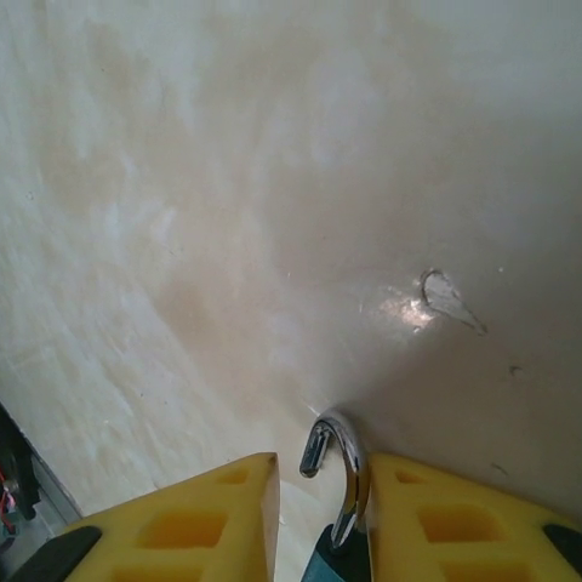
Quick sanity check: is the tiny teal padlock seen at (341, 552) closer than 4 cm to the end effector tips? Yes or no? yes
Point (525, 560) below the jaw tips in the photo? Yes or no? yes
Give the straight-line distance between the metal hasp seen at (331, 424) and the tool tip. 1.0 cm
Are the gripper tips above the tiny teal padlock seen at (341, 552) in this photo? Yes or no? yes
